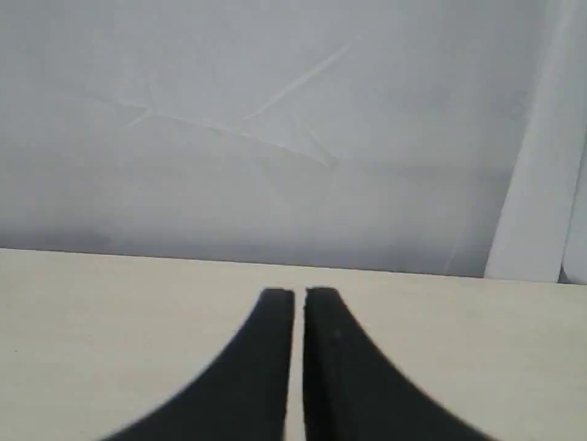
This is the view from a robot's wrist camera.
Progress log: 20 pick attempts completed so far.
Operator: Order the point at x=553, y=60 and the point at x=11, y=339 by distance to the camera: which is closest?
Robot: point at x=11, y=339
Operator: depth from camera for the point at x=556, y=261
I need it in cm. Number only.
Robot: 70.5
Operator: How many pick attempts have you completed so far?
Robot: You have completed 20 pick attempts so far.
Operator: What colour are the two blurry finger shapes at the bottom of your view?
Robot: Black or very dark
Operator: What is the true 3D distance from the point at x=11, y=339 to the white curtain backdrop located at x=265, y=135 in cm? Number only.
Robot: 35.9
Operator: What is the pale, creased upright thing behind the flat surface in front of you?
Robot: It looks like a sheet or curtain hung as a backdrop.
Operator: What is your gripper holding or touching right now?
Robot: Your gripper doesn't appear to be holding or touching anything.
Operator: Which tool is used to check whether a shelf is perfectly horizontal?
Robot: A spirit level
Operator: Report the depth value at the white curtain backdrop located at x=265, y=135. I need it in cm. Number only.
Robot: 68.6
